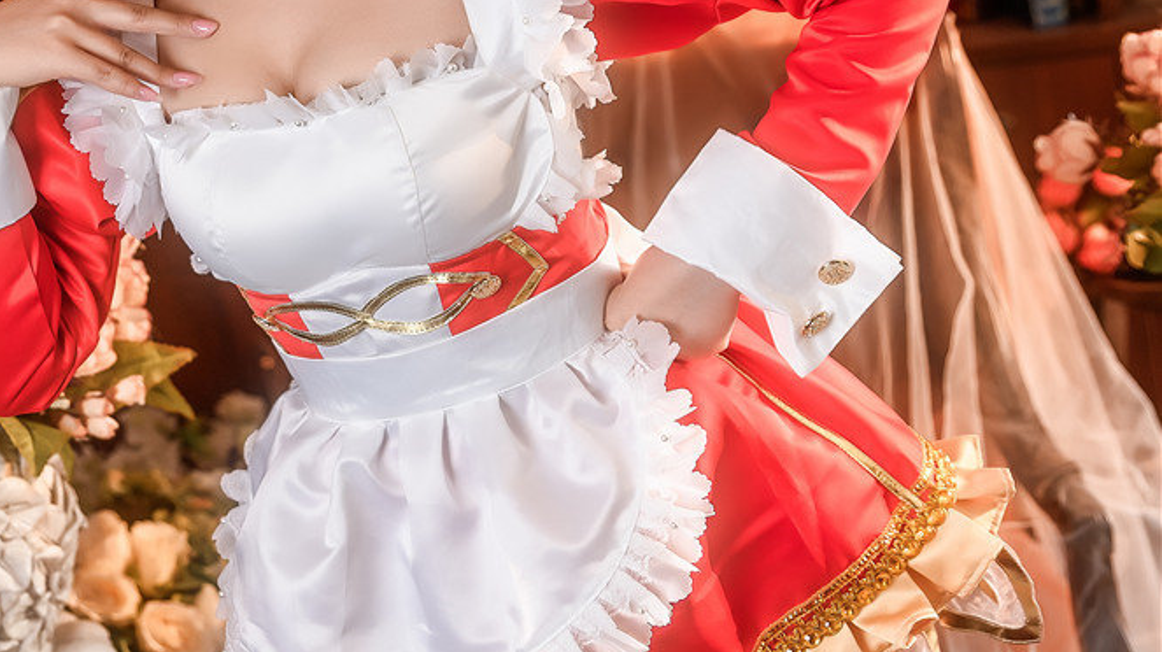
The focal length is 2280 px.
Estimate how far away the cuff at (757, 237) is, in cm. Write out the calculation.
Opposite edges: (683, 172), (857, 321)
Real size ≈ 14.9 cm
Size in the image = √((857 − 683)² + (321 − 172)²) = 229 px
Depth = focal length × real size / size in the image = 2280 × 14.9 / 229 = 148.3 cm
